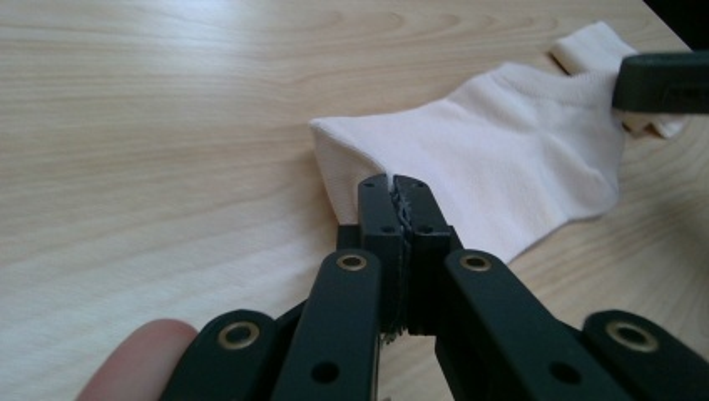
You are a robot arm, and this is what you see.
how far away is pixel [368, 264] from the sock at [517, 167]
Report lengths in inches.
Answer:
5.3 inches
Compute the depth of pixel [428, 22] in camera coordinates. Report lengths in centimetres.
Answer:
22.6 centimetres
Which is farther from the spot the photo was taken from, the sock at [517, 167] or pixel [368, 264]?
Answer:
The sock at [517, 167]
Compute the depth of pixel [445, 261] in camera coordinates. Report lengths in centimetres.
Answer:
7.3 centimetres
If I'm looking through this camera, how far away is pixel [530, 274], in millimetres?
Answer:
157 millimetres
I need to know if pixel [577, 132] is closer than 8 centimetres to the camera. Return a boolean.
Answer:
False
